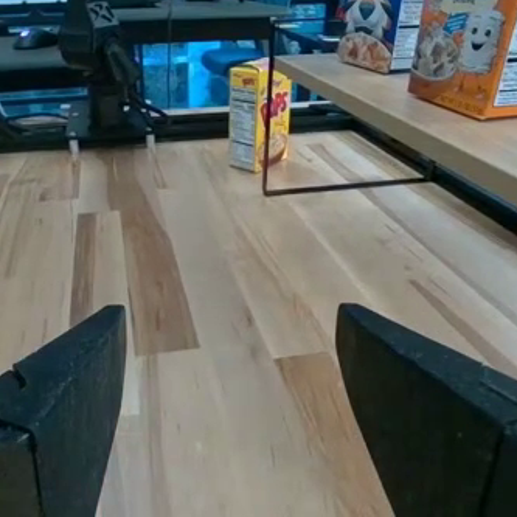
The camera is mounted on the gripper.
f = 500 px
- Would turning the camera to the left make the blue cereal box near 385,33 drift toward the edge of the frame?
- yes
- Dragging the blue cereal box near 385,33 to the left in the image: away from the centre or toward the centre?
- toward the centre
